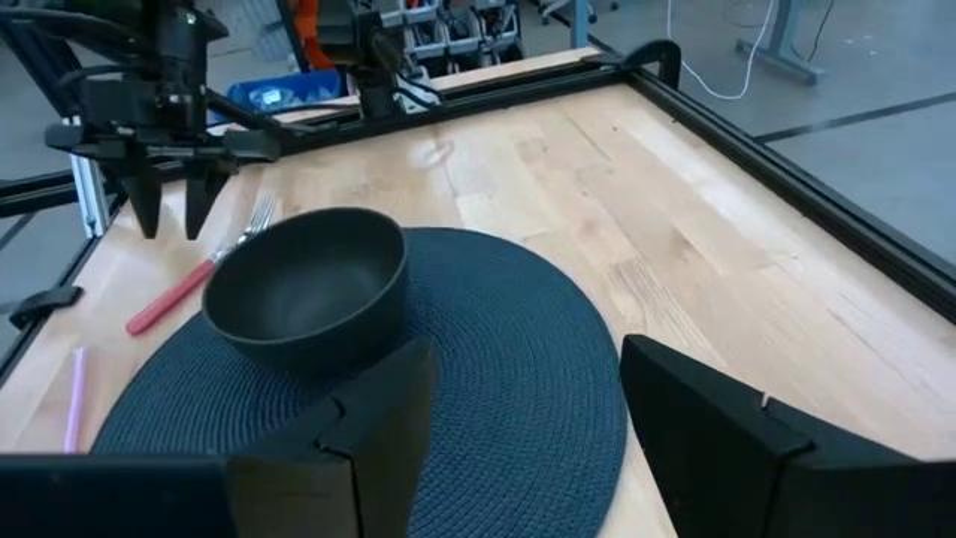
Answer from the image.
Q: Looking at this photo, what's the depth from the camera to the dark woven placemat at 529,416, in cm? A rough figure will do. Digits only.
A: 32
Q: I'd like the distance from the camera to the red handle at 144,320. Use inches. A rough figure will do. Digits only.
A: 17
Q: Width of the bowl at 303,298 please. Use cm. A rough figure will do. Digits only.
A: 15
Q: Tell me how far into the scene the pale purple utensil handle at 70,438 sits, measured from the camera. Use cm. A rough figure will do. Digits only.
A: 35
